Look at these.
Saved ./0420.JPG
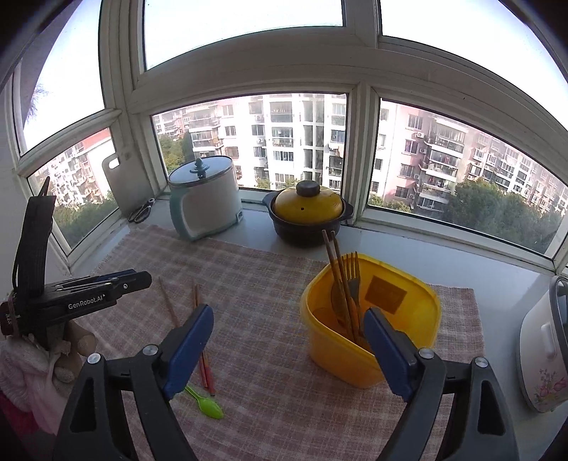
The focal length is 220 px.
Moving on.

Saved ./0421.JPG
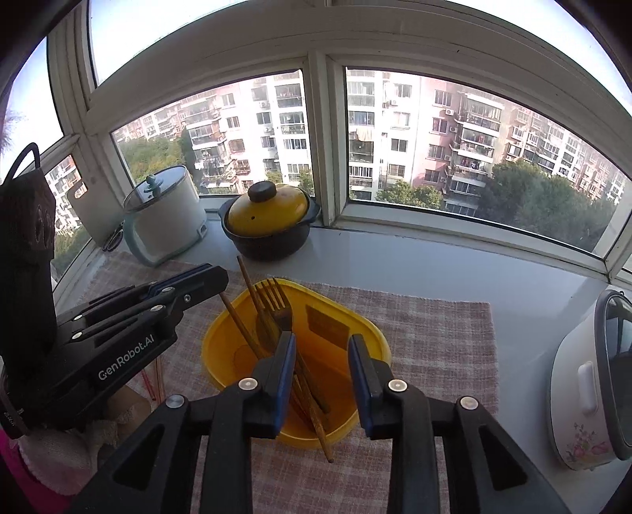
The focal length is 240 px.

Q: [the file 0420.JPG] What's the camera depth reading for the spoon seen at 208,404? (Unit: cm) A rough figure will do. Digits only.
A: 23
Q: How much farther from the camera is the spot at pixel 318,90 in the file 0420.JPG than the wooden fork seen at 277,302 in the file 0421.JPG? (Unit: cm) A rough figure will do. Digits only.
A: 15
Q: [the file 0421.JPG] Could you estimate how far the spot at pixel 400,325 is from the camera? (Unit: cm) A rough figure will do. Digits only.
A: 34
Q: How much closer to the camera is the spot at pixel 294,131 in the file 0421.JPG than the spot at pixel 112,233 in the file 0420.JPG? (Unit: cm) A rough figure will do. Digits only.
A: 16
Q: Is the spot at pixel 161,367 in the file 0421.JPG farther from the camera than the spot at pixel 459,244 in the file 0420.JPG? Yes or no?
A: No
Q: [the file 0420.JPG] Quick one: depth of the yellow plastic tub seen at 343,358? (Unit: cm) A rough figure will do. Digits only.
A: 20
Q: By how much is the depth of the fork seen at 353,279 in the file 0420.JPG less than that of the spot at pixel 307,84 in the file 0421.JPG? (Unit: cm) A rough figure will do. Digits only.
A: 4
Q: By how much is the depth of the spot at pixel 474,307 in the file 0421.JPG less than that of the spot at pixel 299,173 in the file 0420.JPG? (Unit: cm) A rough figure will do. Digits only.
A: 22
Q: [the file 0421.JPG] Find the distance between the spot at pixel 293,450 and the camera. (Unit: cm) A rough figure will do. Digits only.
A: 24
